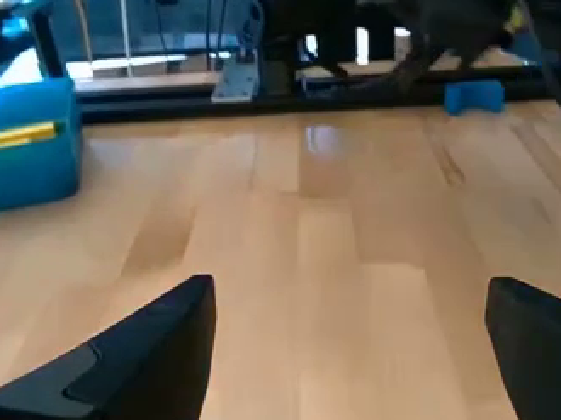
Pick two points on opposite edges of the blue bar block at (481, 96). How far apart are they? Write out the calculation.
Real size ≈ 7.0 cm
Opposite edges: (444, 98), (503, 96)
Apparent size = sqrt((503 - 444)^2 + (98 - 96)^2) = 59 px
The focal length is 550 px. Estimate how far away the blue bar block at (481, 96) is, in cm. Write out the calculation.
Depth = focal length * real size / apparent size = 550 * 7.0 / 59 = 65.3 cm
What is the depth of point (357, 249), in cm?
44.3
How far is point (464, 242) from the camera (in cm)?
44.1
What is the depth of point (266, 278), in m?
0.42
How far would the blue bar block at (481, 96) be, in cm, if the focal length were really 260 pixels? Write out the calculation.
Depth = focal length * real size / apparent size = 260 * 7.0 / 59 = 30.8 cm
